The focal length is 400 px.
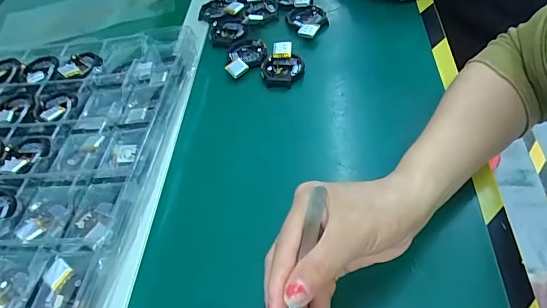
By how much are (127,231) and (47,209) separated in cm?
9.8

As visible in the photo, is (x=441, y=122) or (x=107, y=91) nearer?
(x=441, y=122)

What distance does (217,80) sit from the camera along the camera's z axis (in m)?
0.479

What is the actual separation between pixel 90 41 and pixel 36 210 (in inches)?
9.65

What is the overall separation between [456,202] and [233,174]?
233 millimetres

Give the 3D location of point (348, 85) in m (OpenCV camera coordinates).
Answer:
(0.084, -0.076, 0.442)

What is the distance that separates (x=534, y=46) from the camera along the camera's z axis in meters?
0.313

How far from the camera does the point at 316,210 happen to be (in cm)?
24.8

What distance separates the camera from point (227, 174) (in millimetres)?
447

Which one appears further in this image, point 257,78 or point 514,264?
point 257,78

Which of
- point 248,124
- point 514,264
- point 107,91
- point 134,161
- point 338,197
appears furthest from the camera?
point 107,91

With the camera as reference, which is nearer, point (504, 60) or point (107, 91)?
point (504, 60)

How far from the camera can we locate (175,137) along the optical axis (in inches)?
17.29

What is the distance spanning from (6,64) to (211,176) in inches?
13.08

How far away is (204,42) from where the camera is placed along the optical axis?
50.8cm

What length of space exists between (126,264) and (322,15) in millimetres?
376

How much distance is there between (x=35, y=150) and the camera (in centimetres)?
42.3

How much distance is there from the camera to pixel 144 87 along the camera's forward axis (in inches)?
18.30

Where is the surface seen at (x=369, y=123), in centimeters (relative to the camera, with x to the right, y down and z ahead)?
(9.8, -3.2, 40.5)

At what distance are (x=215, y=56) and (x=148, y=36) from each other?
8.8 centimetres

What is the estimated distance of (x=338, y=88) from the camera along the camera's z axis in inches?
17.30

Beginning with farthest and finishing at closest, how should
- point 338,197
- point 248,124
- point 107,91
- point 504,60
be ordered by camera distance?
1. point 107,91
2. point 248,124
3. point 504,60
4. point 338,197

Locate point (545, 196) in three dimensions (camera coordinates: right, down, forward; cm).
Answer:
(75.6, 11.7, 109.8)
